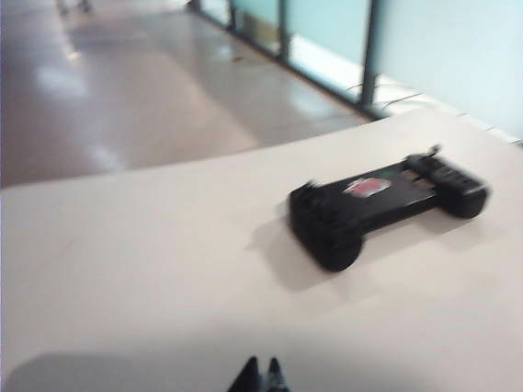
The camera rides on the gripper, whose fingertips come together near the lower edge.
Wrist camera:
How far should I advance the hand so its fingertips are level with the reddish sticker @ [362, 187] in inches? Use a full sentence.
Looking down the gripper's axis, the fingertips are behind the reddish sticker @ [362, 187] by 14.5 in.
Relative to my gripper, is the reddish sticker @ [362, 187] on the left or the right? Use a full sentence.
In the photo, the reddish sticker @ [362, 187] is found to the right of the gripper.
